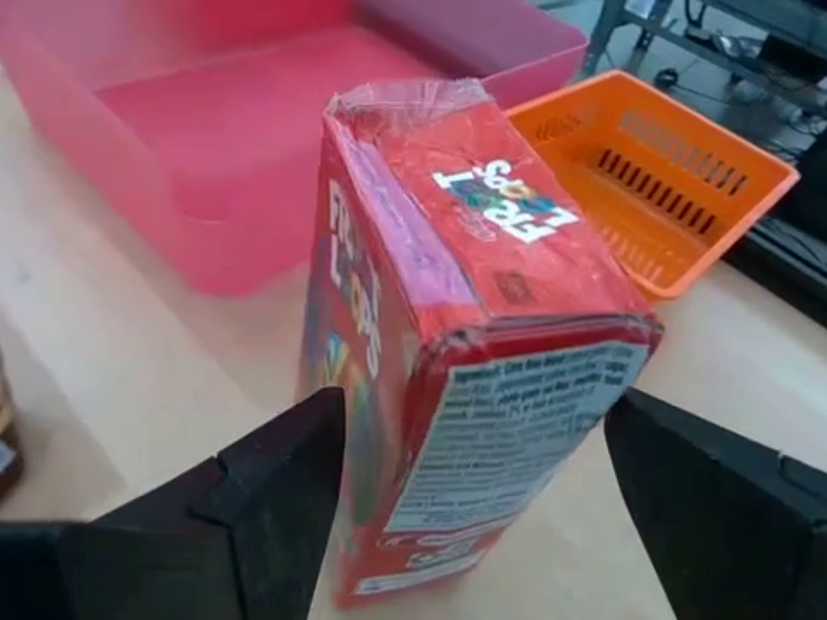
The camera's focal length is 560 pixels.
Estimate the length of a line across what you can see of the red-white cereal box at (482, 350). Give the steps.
True span ≈ 9.6 cm
Edges: (441, 79), (508, 523)
Span in the image = sqrt((508 - 441)^2 + (523 - 79)^2) = 449 px
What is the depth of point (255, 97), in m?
0.331
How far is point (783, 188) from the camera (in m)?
0.262
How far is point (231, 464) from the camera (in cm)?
7.2
